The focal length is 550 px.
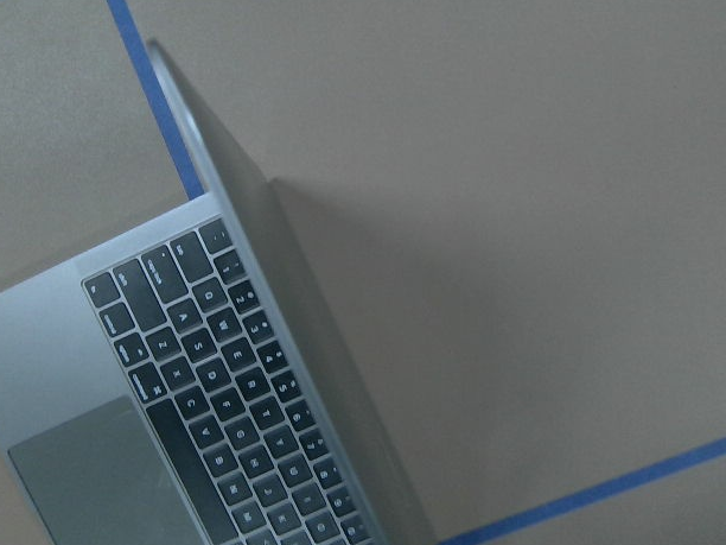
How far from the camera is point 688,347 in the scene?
31.5cm

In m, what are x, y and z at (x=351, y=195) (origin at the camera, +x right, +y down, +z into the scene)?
(-0.006, -0.044, 0.313)

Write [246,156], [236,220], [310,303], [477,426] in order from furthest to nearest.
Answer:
1. [477,426]
2. [246,156]
3. [310,303]
4. [236,220]

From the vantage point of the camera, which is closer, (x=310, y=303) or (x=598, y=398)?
(x=310, y=303)

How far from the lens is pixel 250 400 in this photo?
0.961 ft

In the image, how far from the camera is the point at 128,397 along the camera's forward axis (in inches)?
11.61

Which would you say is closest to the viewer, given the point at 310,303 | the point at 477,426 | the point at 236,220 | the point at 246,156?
the point at 236,220

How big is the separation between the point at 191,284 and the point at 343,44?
0.155 metres

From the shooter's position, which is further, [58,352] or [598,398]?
[598,398]

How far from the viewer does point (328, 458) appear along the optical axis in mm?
291

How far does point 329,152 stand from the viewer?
1.020 feet

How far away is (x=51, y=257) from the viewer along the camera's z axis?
1.041 ft

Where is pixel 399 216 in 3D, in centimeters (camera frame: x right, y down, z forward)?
(2.1, -3.2, 31.3)

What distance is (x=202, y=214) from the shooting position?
0.291 meters

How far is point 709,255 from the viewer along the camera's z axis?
310 mm

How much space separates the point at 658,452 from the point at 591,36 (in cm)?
24.1

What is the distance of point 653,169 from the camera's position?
0.307 m

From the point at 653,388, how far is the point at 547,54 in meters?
0.199

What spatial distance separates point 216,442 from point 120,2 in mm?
248

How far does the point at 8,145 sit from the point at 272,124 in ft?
0.495

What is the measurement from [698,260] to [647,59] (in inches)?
4.55

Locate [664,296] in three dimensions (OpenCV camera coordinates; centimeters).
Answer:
(17.2, 1.4, 31.3)
